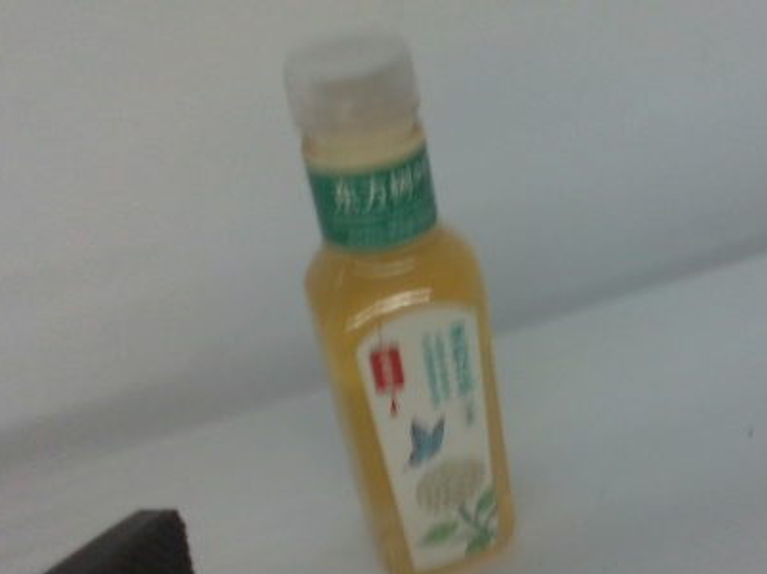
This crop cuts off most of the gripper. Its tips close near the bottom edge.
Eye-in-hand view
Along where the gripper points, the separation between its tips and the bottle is 178 millimetres.
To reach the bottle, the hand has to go left.
